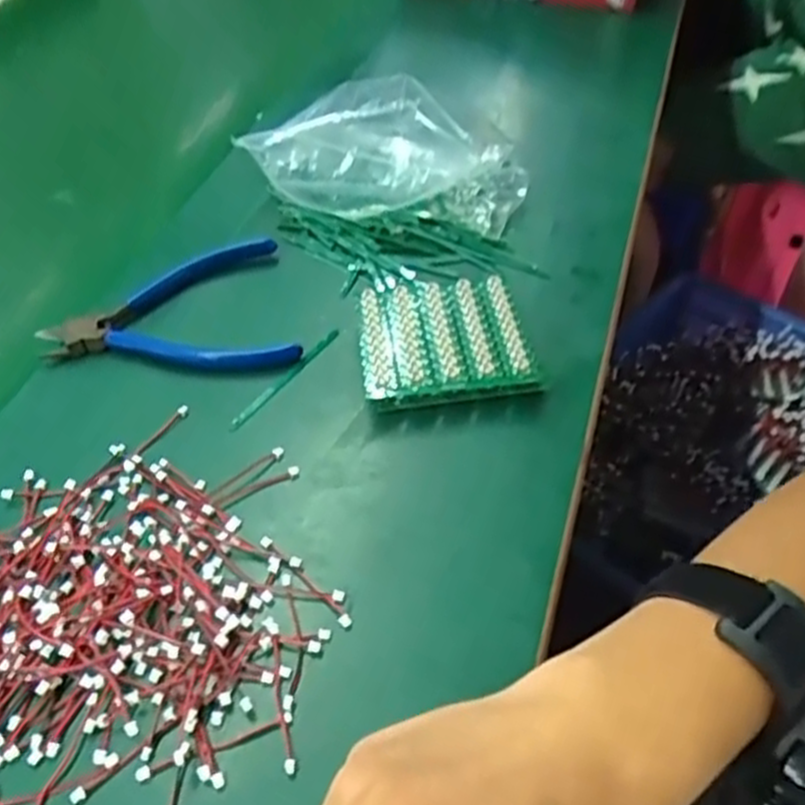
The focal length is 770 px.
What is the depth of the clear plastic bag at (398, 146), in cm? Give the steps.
Opposite edges: (234, 140), (528, 180)
True size ≈ 19.3 cm
Size in pixels = sqrt((528 - 234)^2 + (180 - 140)^2) = 297 px
Depth = focal length * true size / size in pixels = 770 * 19.3 / 297 = 50.0 cm
